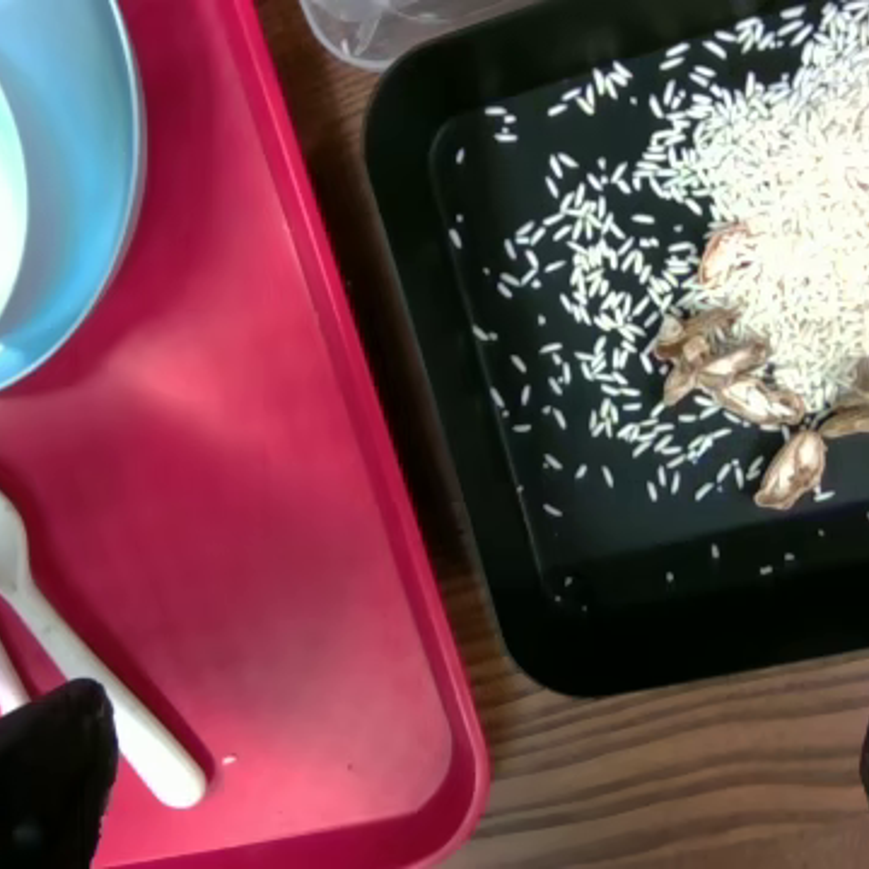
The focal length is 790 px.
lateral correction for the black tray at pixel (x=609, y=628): Right.
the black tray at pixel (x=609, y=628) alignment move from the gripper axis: 0.039 meters right, 0.094 meters down.
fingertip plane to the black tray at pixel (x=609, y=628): 0.136 meters.
